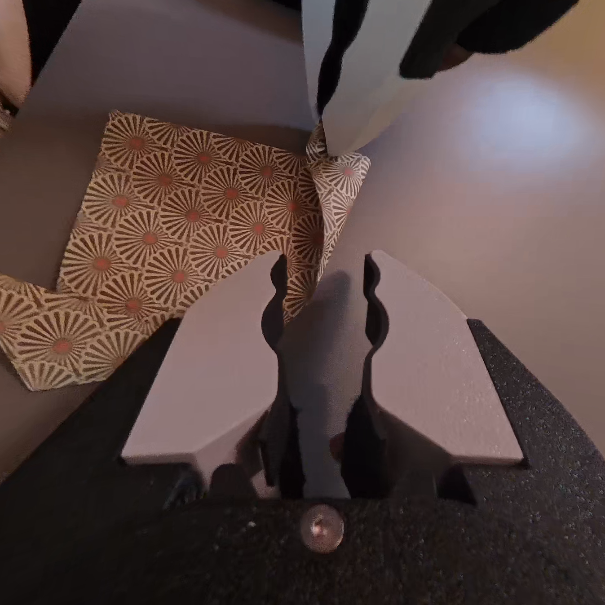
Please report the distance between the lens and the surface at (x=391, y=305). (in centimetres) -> 9.7 centimetres.
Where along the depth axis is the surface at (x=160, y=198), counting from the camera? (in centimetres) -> 14.3 centimetres.
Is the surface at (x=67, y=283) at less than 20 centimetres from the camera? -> Yes.
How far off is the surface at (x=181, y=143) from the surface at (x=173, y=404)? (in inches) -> 4.5 inches.
